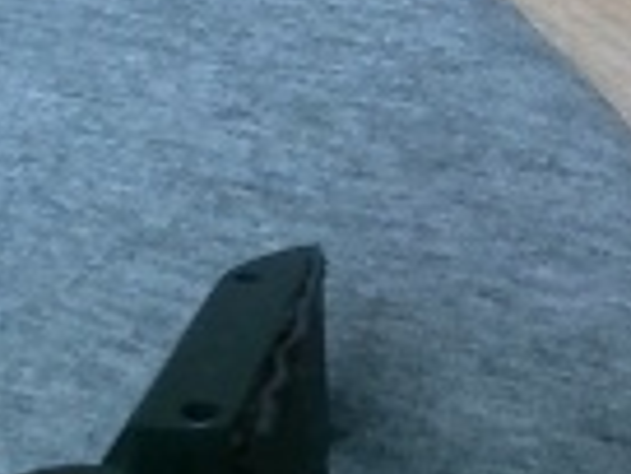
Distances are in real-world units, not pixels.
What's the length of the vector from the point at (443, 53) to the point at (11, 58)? ~51 mm
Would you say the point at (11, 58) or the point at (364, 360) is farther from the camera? The point at (11, 58)
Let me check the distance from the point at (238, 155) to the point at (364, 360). ~32 mm
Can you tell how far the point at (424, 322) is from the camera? ~105 mm
